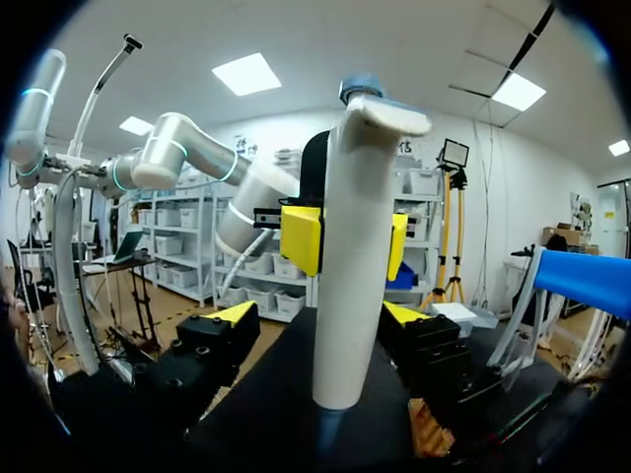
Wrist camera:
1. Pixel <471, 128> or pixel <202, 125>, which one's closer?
Pixel <471, 128>.
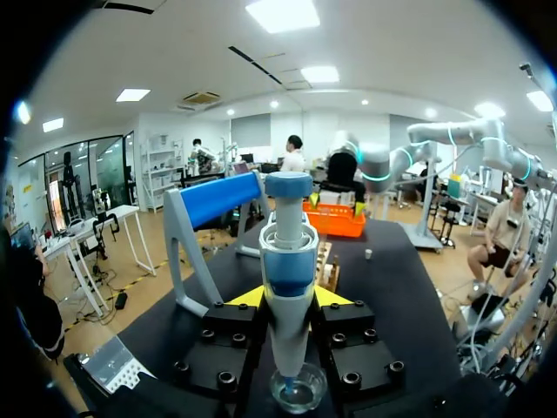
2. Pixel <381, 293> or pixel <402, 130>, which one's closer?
Pixel <381, 293>.
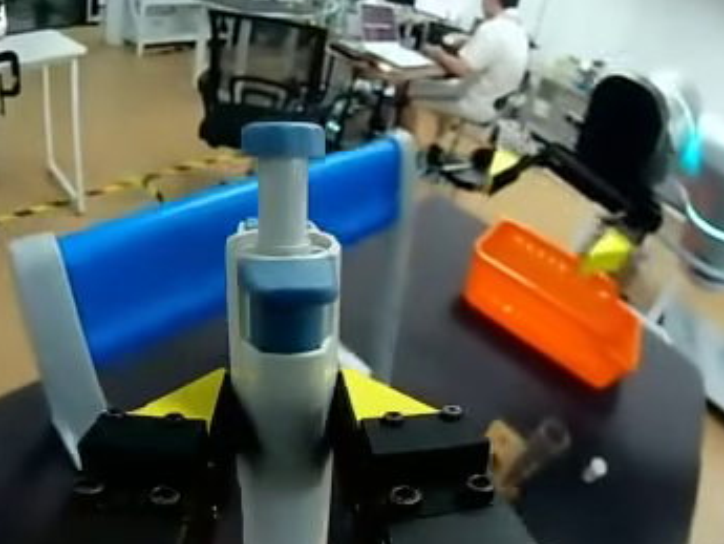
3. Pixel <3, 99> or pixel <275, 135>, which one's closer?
Pixel <275, 135>.
